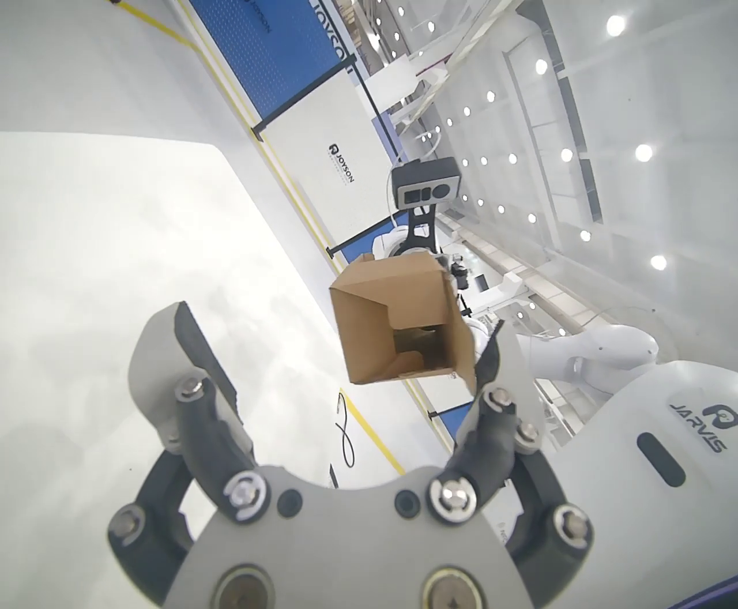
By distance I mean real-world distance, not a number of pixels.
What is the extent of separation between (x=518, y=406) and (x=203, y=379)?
0.094 m

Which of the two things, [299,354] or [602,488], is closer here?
[602,488]

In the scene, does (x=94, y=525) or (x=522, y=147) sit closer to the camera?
(x=94, y=525)

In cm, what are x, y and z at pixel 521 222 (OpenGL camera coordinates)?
(376.9, 194.7, -602.6)

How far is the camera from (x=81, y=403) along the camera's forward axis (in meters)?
0.205

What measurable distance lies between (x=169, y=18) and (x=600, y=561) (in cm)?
369.5

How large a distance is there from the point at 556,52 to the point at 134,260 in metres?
5.945

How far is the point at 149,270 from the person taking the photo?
31.8 centimetres

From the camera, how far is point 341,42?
2.350 metres

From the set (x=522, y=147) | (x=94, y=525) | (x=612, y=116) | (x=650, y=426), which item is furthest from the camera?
(x=522, y=147)

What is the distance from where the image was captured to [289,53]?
95.35 inches

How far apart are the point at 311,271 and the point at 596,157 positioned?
4673 millimetres

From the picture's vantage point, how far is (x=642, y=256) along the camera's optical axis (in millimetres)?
3901

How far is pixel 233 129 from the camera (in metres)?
2.307

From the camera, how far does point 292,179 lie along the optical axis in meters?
2.940

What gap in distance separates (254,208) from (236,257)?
0.204 m

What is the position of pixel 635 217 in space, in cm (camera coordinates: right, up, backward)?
(414.2, 135.6, -375.3)

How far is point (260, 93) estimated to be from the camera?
2.601 meters

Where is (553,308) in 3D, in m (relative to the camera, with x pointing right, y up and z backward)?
(3.989, 0.016, -5.353)

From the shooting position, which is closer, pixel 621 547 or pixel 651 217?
pixel 621 547

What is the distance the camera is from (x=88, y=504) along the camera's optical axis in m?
0.181

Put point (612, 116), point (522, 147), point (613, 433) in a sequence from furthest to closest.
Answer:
point (522, 147) > point (612, 116) > point (613, 433)

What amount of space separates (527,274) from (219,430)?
713.2cm
